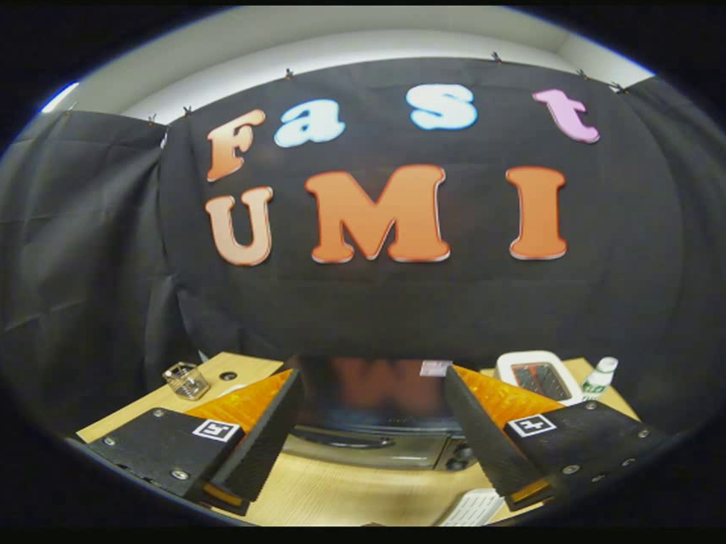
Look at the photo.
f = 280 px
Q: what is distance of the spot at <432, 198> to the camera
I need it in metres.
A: Around 0.603 m
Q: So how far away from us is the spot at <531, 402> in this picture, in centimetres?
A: Around 8.8 cm
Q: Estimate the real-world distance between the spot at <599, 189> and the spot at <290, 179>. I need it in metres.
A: Around 0.823 m
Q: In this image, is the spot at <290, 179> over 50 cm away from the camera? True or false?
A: True
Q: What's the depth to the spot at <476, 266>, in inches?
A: Around 24.0 in
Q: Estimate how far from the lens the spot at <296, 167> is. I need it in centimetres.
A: Around 69.0 cm
